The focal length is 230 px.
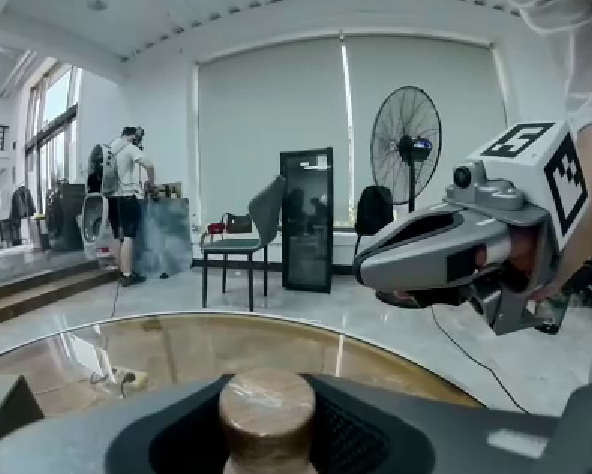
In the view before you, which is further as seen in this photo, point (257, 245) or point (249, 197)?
point (249, 197)

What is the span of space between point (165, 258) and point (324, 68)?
2.584 meters

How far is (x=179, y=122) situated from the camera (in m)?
2.325

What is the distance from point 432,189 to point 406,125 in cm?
94.5

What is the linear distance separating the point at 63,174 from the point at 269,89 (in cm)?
417.3

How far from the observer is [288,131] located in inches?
91.79

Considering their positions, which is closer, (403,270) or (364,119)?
(403,270)

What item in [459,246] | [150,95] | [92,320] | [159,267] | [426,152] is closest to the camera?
[459,246]

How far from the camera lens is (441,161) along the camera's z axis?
2123 mm

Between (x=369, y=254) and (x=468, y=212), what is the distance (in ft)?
0.295

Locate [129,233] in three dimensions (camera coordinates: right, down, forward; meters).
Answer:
(-1.548, -0.073, 1.790)

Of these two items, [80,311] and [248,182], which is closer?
[80,311]

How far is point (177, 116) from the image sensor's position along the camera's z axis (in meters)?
2.320

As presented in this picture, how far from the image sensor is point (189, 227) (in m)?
2.407

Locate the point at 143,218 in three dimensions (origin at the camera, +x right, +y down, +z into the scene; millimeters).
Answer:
(-1493, -222, 1937)

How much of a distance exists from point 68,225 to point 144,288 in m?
1.619

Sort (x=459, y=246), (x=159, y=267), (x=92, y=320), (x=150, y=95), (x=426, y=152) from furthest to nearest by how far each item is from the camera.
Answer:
(x=150, y=95) → (x=159, y=267) → (x=426, y=152) → (x=92, y=320) → (x=459, y=246)

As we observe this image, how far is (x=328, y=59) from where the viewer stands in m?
2.171

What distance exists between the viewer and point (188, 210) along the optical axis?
2386mm

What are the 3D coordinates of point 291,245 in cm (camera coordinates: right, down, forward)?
(-3.3, 6.2, 174.6)

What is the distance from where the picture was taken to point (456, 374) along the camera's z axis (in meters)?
0.751

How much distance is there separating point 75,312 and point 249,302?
1259 mm

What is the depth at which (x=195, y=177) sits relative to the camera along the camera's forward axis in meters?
2.493
